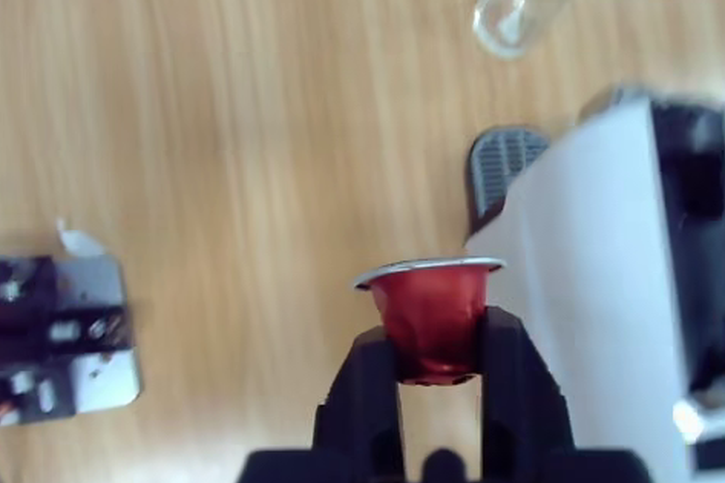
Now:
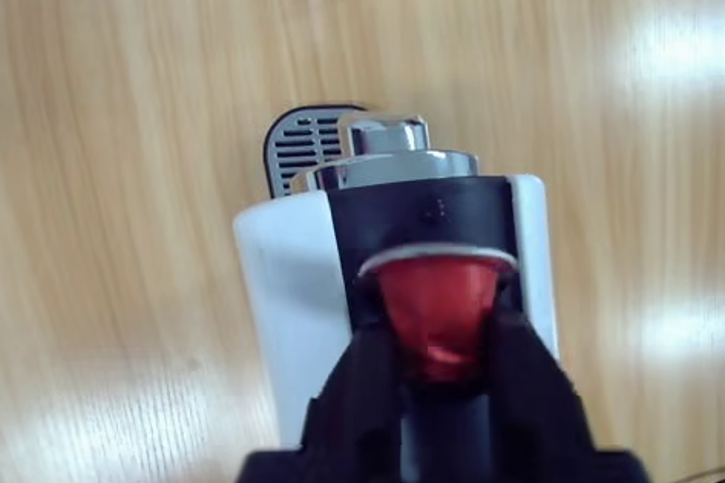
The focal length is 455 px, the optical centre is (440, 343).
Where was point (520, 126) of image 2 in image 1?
hidden
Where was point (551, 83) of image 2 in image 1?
hidden
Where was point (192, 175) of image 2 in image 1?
[412, 176]
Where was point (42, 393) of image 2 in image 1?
[303, 327]
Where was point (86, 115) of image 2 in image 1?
[349, 134]
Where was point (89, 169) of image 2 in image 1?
[349, 170]
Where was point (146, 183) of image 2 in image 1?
[383, 180]
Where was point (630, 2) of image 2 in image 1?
[700, 61]
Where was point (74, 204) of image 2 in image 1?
[337, 193]
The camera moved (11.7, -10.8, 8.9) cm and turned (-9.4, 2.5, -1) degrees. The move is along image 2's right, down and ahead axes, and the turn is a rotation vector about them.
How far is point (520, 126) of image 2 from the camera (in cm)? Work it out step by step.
In image 1: hidden, so can't triangulate
Depth ≈ 34.4 cm
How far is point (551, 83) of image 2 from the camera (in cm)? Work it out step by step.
In image 1: hidden, so can't triangulate
Depth ≈ 34.6 cm
